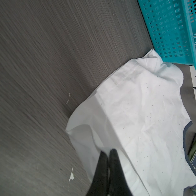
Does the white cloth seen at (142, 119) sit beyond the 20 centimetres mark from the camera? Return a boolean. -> True
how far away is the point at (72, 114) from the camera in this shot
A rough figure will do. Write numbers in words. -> Nineteen centimetres.
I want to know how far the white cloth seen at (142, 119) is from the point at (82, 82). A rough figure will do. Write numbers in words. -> Eighteen centimetres.
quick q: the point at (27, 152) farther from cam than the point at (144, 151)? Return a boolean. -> False
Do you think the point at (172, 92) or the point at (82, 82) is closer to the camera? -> The point at (82, 82).
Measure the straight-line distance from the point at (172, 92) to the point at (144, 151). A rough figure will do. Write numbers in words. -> Nineteen centimetres.
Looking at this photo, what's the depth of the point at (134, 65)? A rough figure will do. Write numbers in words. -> Twenty-five centimetres.
